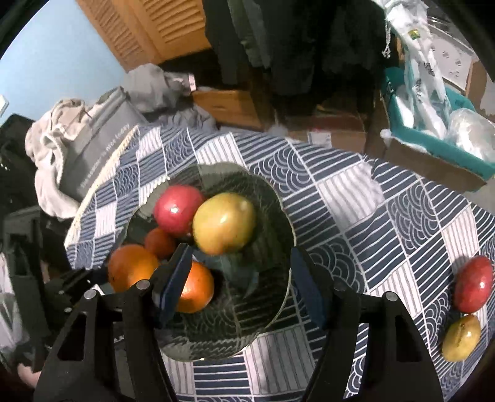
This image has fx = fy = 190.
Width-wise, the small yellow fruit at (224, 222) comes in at 6.7 cm.
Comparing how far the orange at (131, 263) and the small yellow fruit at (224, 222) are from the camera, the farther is the small yellow fruit.
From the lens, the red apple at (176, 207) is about 21.1 cm away.
